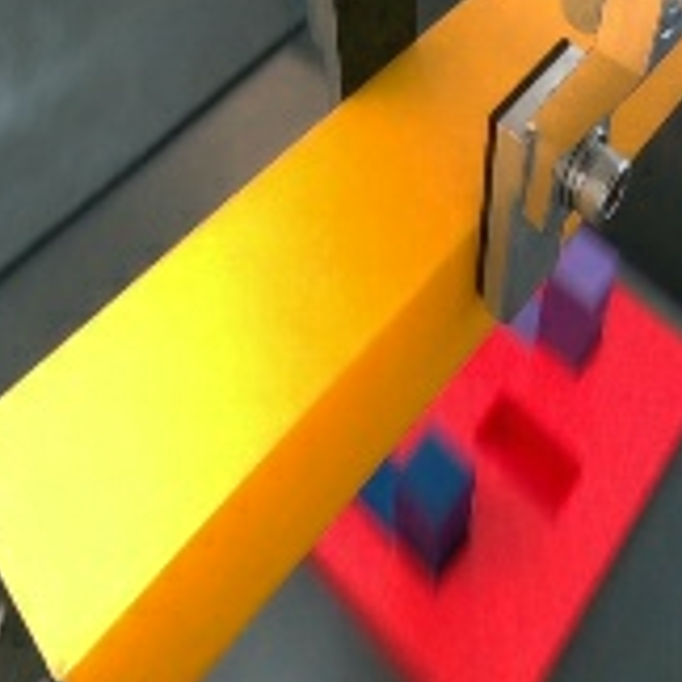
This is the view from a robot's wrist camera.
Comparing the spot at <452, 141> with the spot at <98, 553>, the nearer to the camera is the spot at <98, 553>.
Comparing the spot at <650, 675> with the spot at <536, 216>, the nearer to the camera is the spot at <536, 216>.
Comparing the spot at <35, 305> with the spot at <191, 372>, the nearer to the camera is the spot at <191, 372>.
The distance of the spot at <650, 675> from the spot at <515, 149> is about 34.5 cm.
